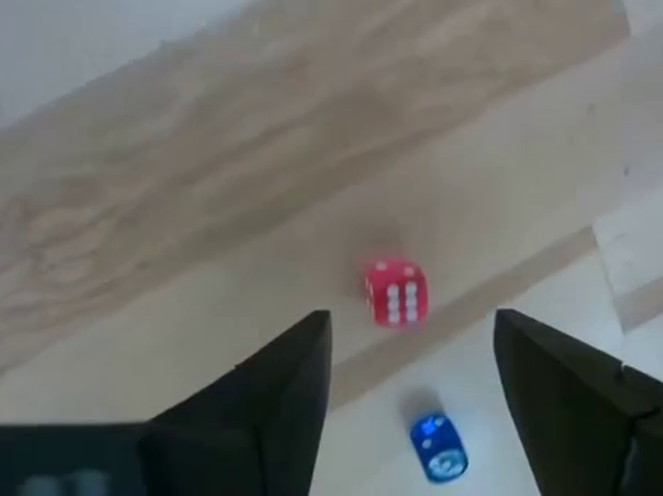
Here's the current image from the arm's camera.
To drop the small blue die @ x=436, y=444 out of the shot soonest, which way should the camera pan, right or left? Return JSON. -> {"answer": "left"}
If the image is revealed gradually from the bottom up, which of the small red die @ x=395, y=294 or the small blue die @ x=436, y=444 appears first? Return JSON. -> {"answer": "the small blue die"}
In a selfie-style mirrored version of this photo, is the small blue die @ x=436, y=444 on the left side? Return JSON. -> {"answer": "yes"}
